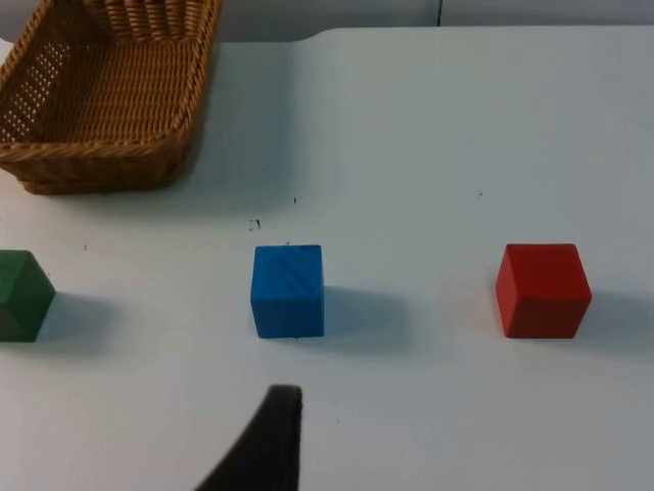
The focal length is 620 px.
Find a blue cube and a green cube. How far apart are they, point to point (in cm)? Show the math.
Blue cube: pixel (288, 289), depth: about 42.9 cm
Green cube: pixel (21, 295), depth: about 45.0 cm
Difference across the image: about 19.2 cm
Depth difference = 45.0 - 42.9 = 2.1 cm
Distance = sqrt(difference across the image^2 + depth difference^2) = sqrt(19.2^2 + 2.1^2) = 19.3 cm
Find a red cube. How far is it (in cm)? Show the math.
Position in the image: (543, 289)
Edge pixels: (543, 243), (543, 338)
Size in the image = 338 - 243 = 95 px
Actual size: about 6.8 cm
Distance from the camera = focal length * actual size / size in the image = 620 * 6.8 / 95 = 44.4 cm
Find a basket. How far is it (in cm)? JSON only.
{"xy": [102, 101], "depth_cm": 65.6}
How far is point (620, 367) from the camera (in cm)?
43.8
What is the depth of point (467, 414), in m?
0.418
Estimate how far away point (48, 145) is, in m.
0.515
